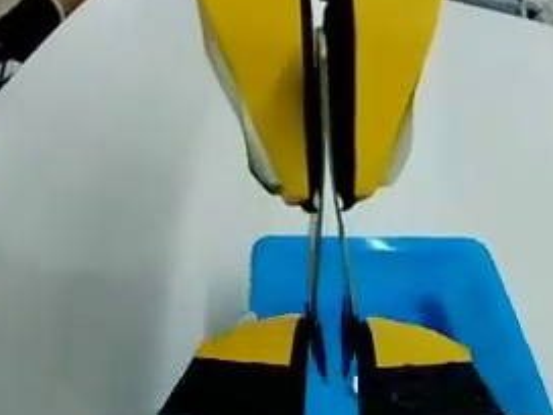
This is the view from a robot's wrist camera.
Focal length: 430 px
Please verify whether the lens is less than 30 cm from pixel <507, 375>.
yep
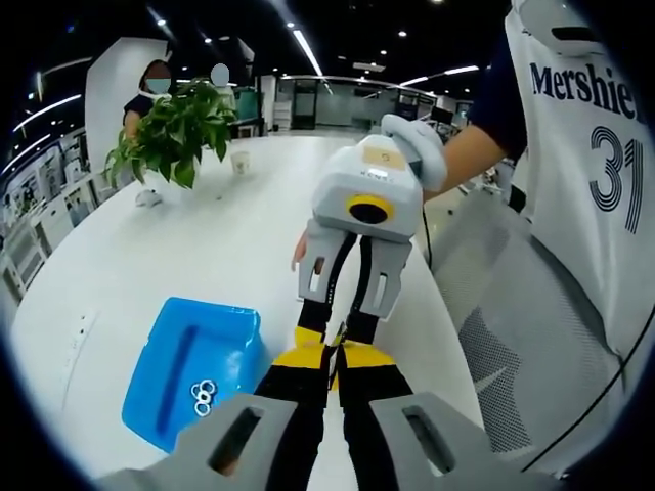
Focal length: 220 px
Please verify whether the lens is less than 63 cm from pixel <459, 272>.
yep
